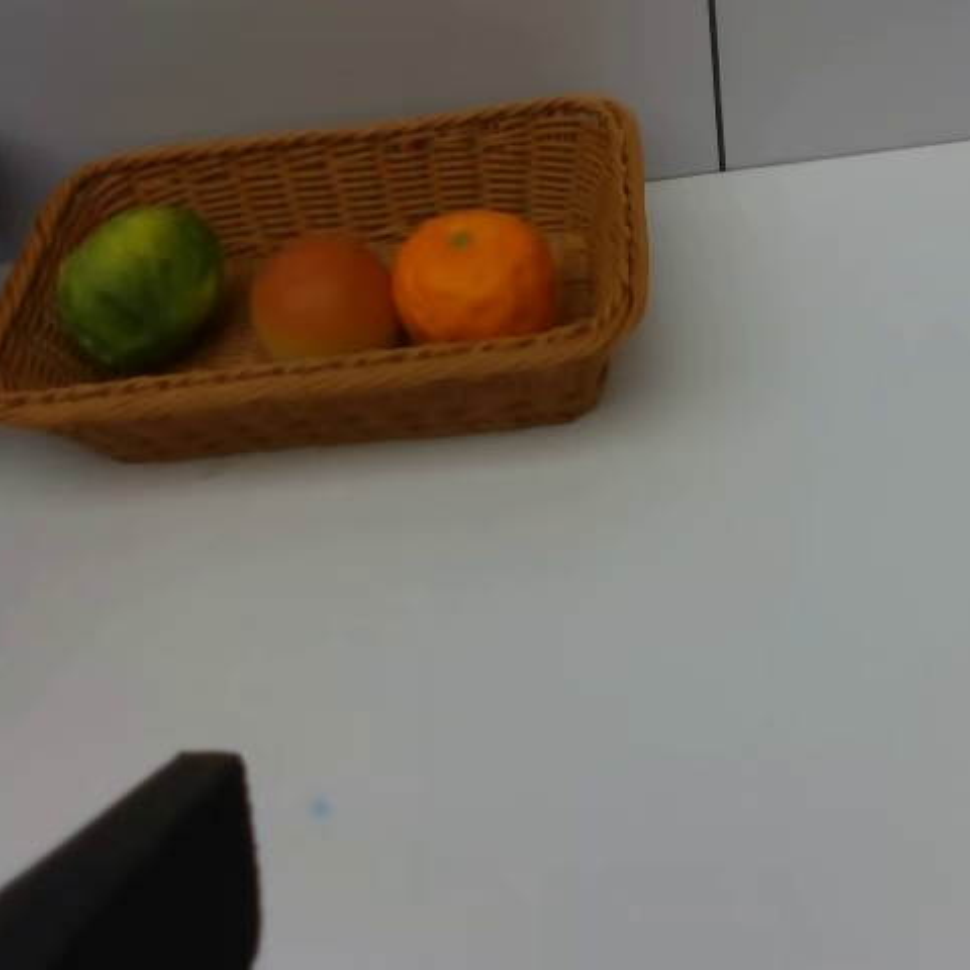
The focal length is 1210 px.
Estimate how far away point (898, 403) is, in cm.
54.7
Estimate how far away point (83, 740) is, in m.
0.471
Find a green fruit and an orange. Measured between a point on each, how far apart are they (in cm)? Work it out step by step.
Green fruit: pixel (140, 283), depth ≈ 57.4 cm
Orange: pixel (473, 271), depth ≈ 55.0 cm
Gap in the image plane ≈ 15.8 cm
Depth gap = 57.4 - 55.0 = 2.4 cm
Total distance = sqrt(gap in the image plane^2 + depth gap^2) = sqrt(15.8^2 + 2.4^2) = 16.0 cm
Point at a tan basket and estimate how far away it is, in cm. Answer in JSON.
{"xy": [558, 160], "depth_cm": 64.7}
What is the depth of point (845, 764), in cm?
42.6
